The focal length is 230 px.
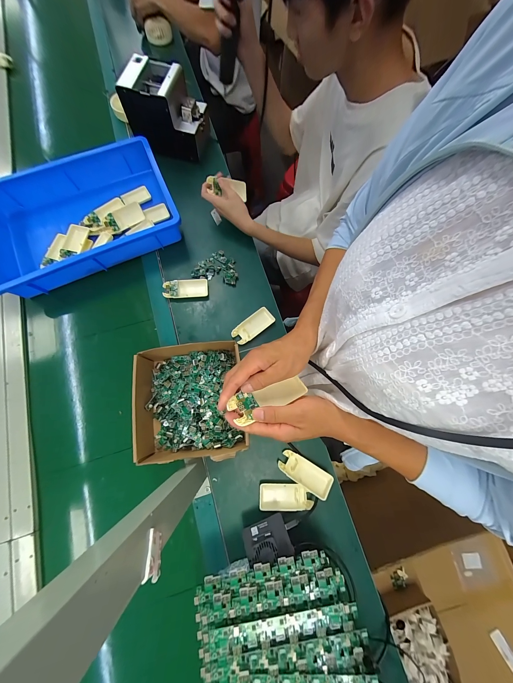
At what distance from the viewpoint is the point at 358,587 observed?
1.439 ft

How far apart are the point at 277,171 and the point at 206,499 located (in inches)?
59.59

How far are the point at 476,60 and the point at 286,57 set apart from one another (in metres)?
1.340

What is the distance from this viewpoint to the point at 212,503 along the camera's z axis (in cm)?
46.1

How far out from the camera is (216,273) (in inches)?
23.16

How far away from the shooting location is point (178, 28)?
878 mm

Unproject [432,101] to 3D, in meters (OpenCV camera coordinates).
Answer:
(0.139, -0.189, 0.182)

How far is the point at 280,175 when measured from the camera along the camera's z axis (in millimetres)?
1325

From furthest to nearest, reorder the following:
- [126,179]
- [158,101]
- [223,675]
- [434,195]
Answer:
[126,179] → [158,101] → [223,675] → [434,195]

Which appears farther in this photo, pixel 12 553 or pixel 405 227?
pixel 12 553

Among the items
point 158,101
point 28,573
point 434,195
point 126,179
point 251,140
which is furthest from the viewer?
point 251,140

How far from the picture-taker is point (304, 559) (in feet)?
1.209

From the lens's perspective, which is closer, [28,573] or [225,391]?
[225,391]

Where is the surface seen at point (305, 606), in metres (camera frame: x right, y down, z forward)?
(0.070, 0.383, 0.332)

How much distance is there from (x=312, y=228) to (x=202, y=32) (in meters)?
0.779

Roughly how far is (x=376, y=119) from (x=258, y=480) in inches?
27.95

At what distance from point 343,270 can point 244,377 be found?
164 millimetres

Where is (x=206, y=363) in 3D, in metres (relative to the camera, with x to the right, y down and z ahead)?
(-0.107, 0.046, 0.492)

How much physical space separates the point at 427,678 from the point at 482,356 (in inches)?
38.59

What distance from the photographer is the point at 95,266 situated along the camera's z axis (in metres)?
0.558

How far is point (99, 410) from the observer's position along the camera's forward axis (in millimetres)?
509

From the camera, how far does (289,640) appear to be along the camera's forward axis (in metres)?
0.318

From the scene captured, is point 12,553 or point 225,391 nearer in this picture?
point 225,391
